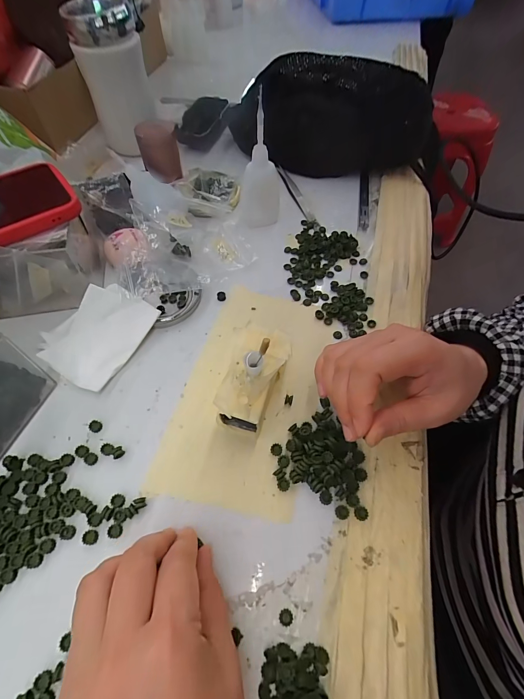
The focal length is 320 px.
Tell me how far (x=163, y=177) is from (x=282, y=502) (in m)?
0.398

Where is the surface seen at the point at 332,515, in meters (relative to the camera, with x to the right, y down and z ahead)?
(0.049, 0.115, 0.224)

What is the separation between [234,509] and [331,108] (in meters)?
0.441

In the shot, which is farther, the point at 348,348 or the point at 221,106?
the point at 221,106

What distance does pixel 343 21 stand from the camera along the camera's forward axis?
2.468ft

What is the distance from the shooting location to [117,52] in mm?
362

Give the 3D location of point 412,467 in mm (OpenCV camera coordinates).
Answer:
(112, 88, 242)

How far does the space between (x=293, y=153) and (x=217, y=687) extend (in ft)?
1.545

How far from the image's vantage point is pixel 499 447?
25.2cm

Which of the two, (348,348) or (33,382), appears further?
(33,382)

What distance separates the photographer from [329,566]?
20.9cm

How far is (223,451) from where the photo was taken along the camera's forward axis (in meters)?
0.245

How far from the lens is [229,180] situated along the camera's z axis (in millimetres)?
411

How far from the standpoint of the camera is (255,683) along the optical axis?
0.181 metres

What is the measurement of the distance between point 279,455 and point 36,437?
0.187m

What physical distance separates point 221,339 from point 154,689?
0.224 meters

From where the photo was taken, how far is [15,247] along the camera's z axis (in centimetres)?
24.8

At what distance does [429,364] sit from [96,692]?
0.723ft

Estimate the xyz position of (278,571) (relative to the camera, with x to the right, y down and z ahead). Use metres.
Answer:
(0.011, 0.143, 0.208)

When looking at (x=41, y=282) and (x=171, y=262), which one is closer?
(x=41, y=282)

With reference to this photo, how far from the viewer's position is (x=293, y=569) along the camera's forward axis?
0.209 meters

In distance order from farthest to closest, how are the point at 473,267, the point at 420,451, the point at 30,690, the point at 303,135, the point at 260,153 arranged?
1. the point at 473,267
2. the point at 303,135
3. the point at 260,153
4. the point at 420,451
5. the point at 30,690

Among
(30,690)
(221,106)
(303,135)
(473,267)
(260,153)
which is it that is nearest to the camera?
(30,690)
